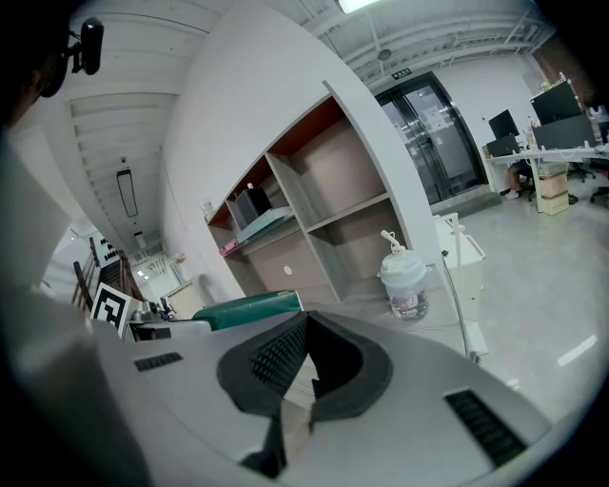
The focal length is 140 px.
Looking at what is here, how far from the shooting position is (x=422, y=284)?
235 mm

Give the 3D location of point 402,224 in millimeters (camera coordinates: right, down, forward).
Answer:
(211, -40, 289)

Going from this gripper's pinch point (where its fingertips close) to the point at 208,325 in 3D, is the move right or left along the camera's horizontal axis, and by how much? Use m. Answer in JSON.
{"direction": "left", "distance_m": 0.119}

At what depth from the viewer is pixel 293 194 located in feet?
1.406

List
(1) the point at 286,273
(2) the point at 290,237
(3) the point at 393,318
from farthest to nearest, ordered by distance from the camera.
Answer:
1. (1) the point at 286,273
2. (2) the point at 290,237
3. (3) the point at 393,318

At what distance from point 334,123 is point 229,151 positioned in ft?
1.838

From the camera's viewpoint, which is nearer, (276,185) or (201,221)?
(276,185)

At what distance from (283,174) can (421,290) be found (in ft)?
1.529

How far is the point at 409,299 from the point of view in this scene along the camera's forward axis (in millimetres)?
246

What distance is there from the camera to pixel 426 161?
202.3 centimetres

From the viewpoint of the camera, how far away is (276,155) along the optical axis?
0.419 m

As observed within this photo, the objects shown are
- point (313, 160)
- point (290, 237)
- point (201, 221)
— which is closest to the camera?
point (313, 160)

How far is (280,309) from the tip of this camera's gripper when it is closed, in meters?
0.104

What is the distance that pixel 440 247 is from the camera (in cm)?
35.9

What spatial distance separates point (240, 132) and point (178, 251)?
100.09 inches

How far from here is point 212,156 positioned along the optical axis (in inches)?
27.78

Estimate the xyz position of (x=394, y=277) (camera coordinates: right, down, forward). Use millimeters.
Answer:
(166, 67, 248)

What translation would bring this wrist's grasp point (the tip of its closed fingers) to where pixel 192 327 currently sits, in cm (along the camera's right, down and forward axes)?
(-13.5, 5.2, 2.7)

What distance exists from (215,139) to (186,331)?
957 millimetres

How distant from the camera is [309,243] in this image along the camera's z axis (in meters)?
0.430

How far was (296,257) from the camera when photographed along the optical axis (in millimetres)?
662

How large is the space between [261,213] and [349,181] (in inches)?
12.34

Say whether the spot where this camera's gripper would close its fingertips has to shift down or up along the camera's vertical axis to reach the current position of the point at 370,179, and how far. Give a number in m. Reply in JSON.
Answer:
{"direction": "up", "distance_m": 0.244}

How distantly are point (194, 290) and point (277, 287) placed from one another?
1143mm

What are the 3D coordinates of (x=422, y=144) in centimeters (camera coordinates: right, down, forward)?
(211.9, -183.3, 194.3)

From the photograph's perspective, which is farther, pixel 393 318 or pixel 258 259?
pixel 258 259

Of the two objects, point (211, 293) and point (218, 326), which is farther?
point (211, 293)
